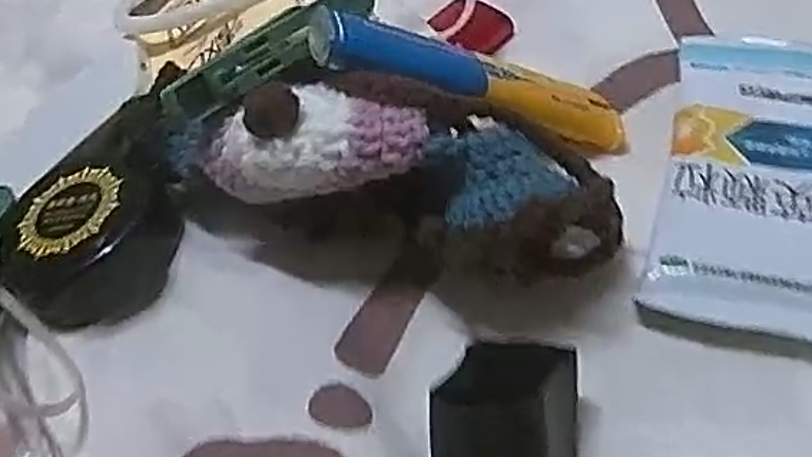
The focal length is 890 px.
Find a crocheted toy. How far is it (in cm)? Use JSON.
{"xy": [351, 152], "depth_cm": 17.0}
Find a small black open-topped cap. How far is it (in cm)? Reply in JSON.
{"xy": [503, 419], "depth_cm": 13.6}
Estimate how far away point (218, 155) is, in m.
0.19
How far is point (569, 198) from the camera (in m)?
0.17
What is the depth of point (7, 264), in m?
0.20
